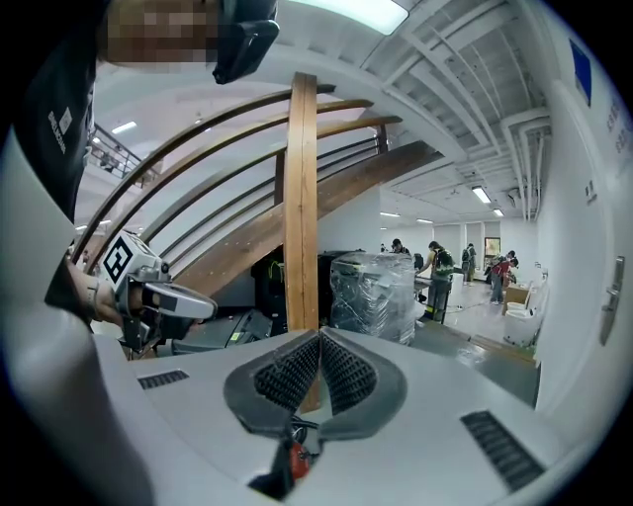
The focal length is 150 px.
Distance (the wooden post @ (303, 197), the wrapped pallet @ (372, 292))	813 millimetres
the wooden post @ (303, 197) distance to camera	692 millimetres
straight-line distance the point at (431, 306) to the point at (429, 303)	61 millimetres
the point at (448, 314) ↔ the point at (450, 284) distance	563 millimetres
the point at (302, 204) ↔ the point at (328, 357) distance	688 millimetres
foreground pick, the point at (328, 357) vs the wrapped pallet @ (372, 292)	the point at (328, 357)
